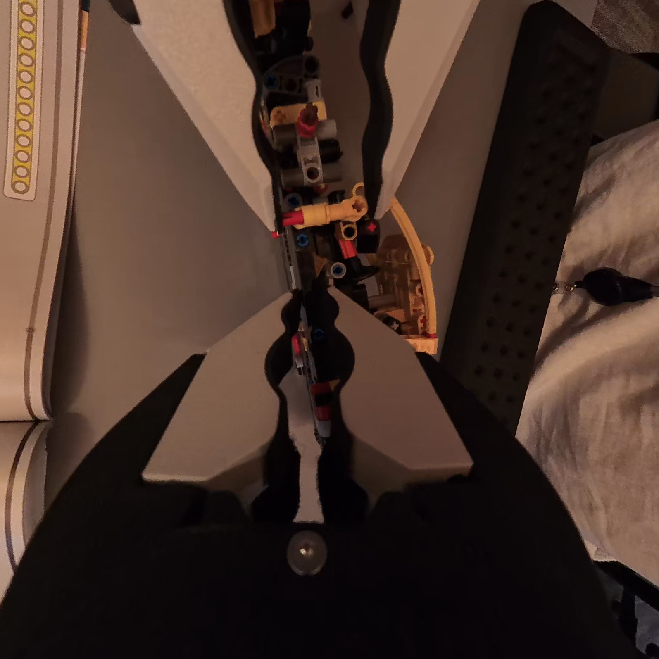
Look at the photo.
Out of the spot at (74, 356) and the spot at (279, 398), closest to the camera is the spot at (279, 398).
Compared with the spot at (107, 479), the spot at (567, 357) is farther from the lens by 246mm.
Looking at the spot at (605, 434) and the spot at (428, 93), the camera sits closer to the spot at (428, 93).
